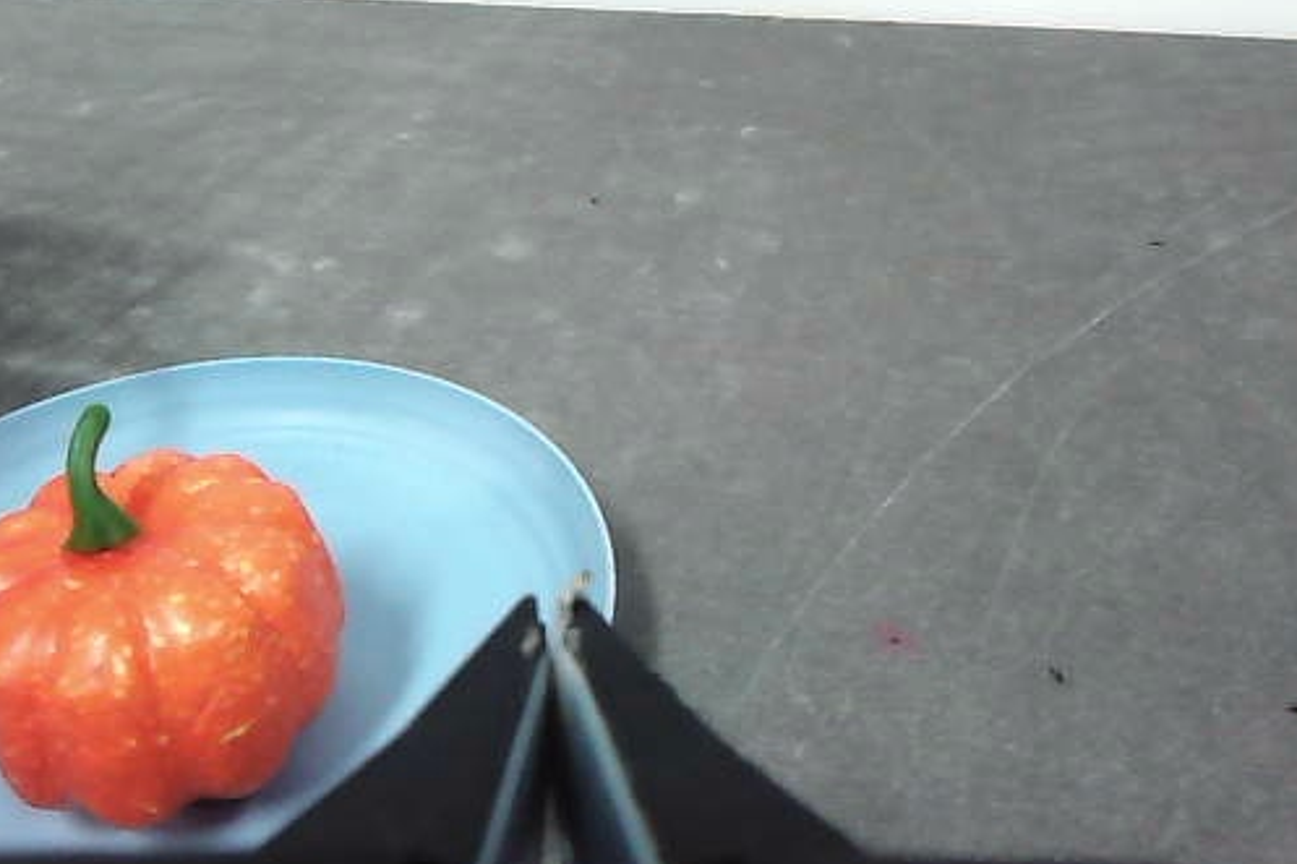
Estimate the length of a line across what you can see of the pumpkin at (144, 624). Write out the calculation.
Physical span ~ 7.2 cm
Edge pixels: (106, 474), (191, 802)
Apparent span = sqrt((191 - 106)**2 + (802 - 474)**2) = 339 px
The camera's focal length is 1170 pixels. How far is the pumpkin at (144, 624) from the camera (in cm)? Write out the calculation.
Depth = focal length * physical span / apparent span = 1170 * 7.2 / 339 = 24.8 cm
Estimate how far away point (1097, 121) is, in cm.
56.5
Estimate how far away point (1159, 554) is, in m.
0.314
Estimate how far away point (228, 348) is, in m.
0.416
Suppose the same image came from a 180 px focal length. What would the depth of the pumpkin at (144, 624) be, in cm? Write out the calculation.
Depth = focal length * physical span / apparent span = 180 * 7.2 / 339 = 3.8 cm
